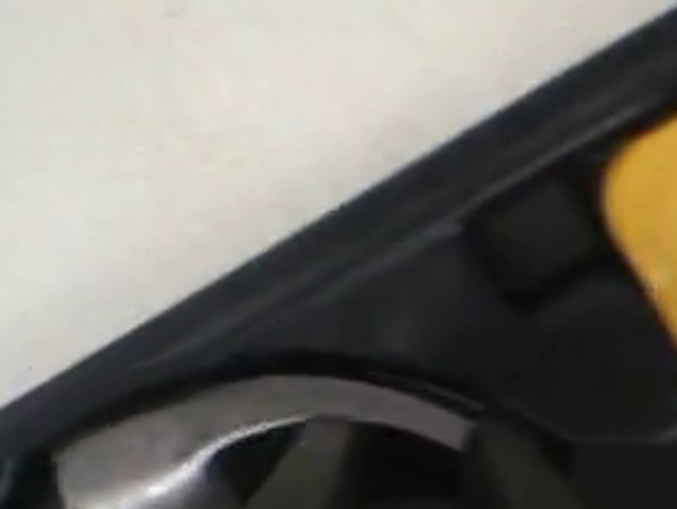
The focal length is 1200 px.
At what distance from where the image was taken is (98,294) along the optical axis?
0.707 feet

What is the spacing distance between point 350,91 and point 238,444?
0.063 meters

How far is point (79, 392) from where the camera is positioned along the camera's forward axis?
0.625 ft

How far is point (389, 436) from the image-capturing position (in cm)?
20.2

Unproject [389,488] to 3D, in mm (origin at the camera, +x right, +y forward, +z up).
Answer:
(8, 200, -38)

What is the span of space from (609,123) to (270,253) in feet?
0.188

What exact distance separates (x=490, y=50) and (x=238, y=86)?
4.5 centimetres

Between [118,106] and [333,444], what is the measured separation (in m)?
0.119

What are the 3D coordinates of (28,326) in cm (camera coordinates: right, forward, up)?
(-5.5, 21.7, -1.3)

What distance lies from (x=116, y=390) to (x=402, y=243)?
0.050 m

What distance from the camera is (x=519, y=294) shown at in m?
0.192

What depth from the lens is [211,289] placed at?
191 mm

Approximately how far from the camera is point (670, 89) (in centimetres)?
18.5

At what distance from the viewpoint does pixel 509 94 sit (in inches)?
8.15

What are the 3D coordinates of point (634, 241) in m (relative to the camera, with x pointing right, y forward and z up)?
(0.046, 0.186, 0.002)

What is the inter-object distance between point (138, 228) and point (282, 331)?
0.133 ft

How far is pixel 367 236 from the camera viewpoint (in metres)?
0.187

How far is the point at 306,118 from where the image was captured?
0.211 metres
